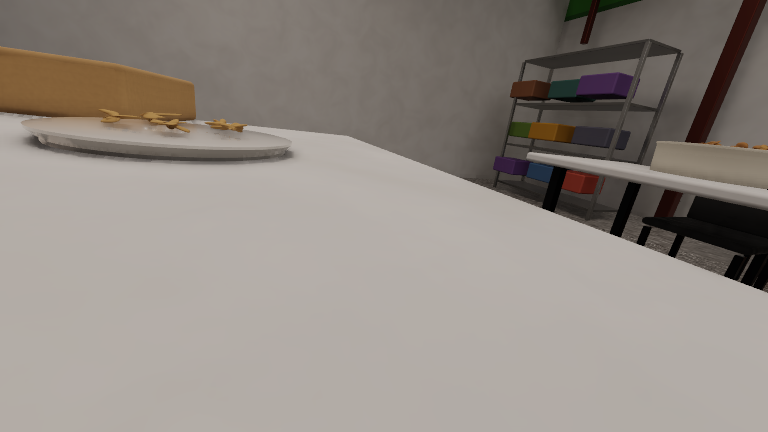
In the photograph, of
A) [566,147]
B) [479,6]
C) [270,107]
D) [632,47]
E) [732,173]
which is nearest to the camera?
[732,173]

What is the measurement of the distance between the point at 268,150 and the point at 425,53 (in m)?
4.818

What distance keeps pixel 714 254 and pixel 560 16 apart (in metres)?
4.375

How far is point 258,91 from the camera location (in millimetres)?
3910

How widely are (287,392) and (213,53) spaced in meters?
4.552

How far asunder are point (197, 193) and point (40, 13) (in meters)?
4.820

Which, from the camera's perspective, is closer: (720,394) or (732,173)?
(720,394)

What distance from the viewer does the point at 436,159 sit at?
5149 millimetres

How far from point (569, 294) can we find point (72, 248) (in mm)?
209

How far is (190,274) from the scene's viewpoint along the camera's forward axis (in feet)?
0.370

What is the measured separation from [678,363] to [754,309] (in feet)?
0.302

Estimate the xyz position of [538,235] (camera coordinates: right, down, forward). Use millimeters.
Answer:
(110, 14, 213)

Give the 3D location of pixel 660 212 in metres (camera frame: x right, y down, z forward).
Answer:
(3.333, -0.042, 3.622)

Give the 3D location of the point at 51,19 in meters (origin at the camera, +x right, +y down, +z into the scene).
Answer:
(-3.399, -2.009, 3.071)

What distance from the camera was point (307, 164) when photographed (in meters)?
0.376

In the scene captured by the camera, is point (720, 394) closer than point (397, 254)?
Yes

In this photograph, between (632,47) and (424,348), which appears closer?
(424,348)

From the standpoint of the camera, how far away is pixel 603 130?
135.00 inches

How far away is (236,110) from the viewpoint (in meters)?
3.894

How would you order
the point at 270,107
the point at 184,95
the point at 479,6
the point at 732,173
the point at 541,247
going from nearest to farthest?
the point at 541,247
the point at 184,95
the point at 732,173
the point at 270,107
the point at 479,6

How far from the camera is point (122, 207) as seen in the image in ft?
0.548

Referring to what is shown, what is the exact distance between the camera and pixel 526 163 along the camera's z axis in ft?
14.841

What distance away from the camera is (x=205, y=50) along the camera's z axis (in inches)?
141.12
